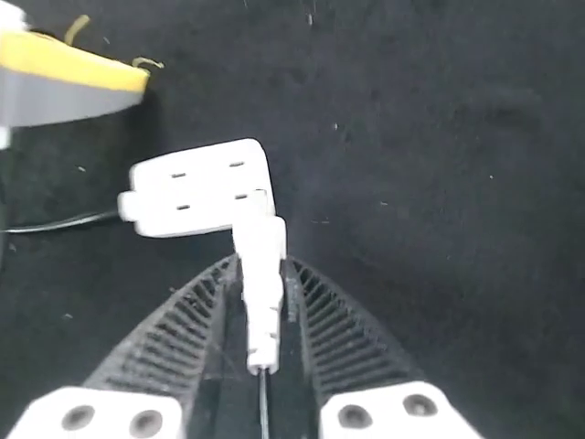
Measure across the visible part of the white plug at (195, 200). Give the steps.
Real span ~ 3.0 cm
Edge pixels: (186, 151), (201, 232)
Apparent span = sqrt((201 - 186)**2 + (232 - 151)**2) = 82 px
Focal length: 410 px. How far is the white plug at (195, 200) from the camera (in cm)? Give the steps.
Depth = focal length * real span / apparent span = 410 * 3.0 / 82 = 15.0 cm
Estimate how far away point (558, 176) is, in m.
0.163
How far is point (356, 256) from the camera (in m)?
0.162
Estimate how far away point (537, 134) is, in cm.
16.5
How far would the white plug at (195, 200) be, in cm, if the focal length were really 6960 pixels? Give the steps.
Depth = focal length * real span / apparent span = 6960 * 3.0 / 82 = 254.6 cm
